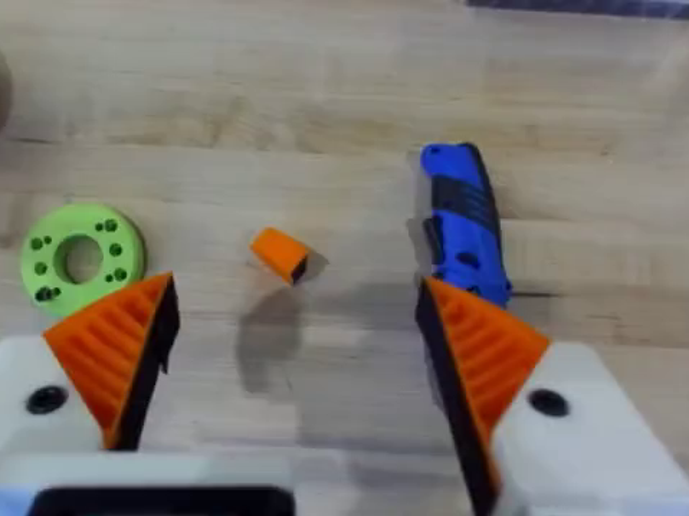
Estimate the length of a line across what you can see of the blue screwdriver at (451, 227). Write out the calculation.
Real size ≈ 5.3 cm
Opposite edges: (424, 232), (499, 220)
Size in pixels = √((499 - 424)² + (232 - 220)²) = 76 px
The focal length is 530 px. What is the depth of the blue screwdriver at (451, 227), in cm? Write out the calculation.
Depth = focal length · real size / size in pixels = 530 · 5.3 / 76 = 37.0 cm
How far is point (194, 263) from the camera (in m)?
0.413
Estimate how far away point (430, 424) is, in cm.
39.2
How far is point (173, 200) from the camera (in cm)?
42.0
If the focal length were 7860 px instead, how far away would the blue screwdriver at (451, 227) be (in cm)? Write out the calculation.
Depth = focal length · real size / size in pixels = 7860 · 5.3 / 76 = 548.1 cm
